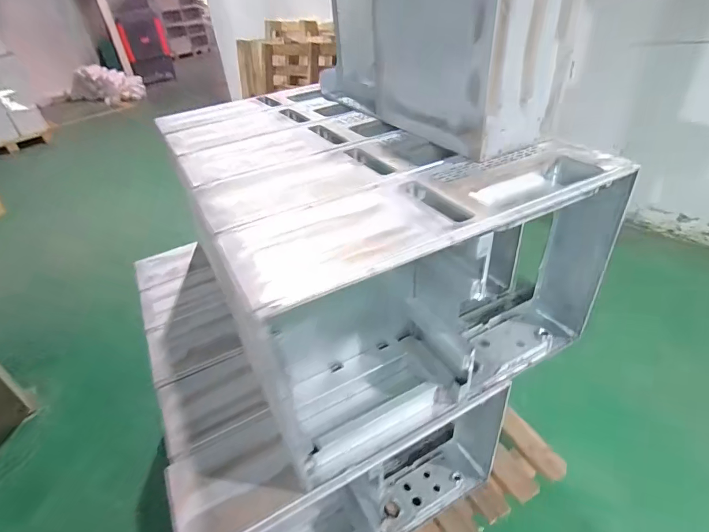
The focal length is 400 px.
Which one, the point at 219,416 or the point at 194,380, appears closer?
the point at 219,416

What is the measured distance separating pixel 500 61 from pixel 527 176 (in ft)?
0.744

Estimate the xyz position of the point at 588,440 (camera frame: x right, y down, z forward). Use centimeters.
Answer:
(86.2, 64.5, 149.5)

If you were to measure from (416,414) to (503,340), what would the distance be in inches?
11.79

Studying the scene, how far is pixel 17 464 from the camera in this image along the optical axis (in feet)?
4.750

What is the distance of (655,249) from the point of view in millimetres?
1531

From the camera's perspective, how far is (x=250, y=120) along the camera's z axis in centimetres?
118.9

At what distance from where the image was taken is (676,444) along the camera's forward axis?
1.422 metres

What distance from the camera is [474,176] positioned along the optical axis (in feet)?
2.496

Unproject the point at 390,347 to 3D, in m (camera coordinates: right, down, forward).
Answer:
(0.086, 0.196, 0.969)

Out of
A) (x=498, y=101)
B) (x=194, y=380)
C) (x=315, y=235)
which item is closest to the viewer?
(x=315, y=235)

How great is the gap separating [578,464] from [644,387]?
1.244ft

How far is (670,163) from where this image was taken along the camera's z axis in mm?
2055

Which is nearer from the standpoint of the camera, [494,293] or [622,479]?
[494,293]

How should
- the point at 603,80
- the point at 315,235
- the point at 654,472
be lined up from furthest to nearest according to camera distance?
the point at 603,80 > the point at 654,472 > the point at 315,235

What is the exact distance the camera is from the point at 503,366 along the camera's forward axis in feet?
3.029

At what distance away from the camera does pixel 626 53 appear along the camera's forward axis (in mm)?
1906

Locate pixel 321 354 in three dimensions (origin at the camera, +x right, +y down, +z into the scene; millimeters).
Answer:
(-75, 194, 884)

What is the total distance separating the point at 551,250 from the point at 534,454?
67.0 cm

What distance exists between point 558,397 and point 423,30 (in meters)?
1.390

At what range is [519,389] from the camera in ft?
5.275

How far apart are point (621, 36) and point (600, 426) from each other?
5.669 feet

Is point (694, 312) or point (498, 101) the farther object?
point (694, 312)
